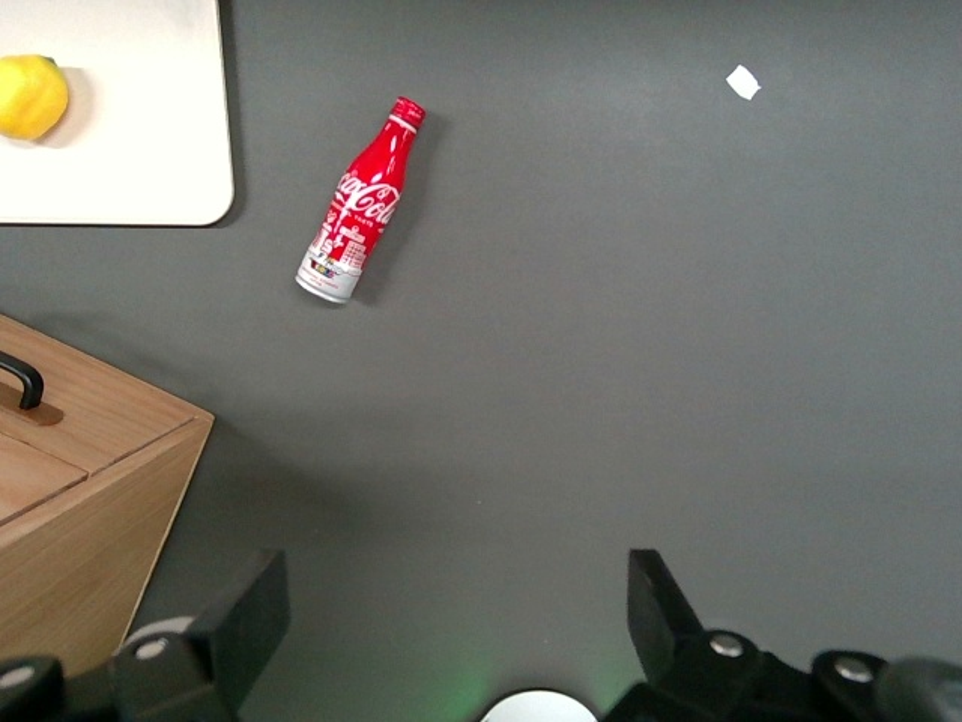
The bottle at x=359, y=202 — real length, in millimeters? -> About 188 mm.
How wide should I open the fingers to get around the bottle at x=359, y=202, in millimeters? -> About 53 mm.
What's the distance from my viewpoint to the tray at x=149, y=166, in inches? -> About 21.3 in.
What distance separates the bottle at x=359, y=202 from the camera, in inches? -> About 19.3 in.
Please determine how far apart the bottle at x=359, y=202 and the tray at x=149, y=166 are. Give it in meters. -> About 0.223 m.
